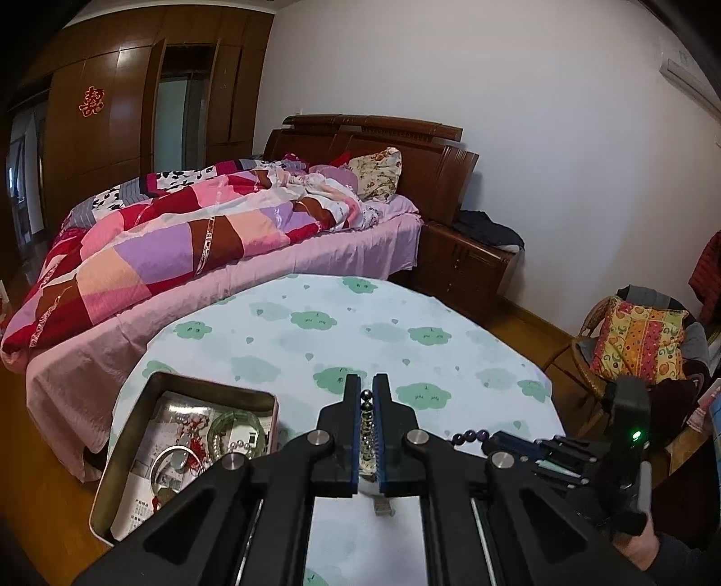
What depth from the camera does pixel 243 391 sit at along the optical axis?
255 millimetres

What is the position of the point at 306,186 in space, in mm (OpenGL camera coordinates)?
(-297, 647, -1328)

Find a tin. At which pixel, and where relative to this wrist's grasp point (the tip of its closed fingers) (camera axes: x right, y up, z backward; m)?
(149, 397), offset (-0.231, -0.059, -0.092)

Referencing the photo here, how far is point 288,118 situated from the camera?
2176mm

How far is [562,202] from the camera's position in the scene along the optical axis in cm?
123.1

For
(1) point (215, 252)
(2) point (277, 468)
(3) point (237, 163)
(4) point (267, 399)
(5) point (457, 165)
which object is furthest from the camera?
(3) point (237, 163)

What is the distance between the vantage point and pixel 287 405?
29.9 cm

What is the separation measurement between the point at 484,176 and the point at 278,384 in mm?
1725

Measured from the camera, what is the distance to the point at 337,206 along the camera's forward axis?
119.9 centimetres

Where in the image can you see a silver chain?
(367, 415)

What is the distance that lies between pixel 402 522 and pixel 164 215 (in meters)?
1.101

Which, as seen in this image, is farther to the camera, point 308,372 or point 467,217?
point 467,217

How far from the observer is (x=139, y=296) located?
0.586 meters

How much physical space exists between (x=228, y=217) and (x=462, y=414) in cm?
95.5

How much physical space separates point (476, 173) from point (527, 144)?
408 millimetres

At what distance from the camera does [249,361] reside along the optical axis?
0.340m

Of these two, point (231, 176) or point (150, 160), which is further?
point (150, 160)

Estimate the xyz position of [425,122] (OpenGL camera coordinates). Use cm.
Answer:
(40.5, 122.6, -147.2)

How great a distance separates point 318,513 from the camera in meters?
0.201
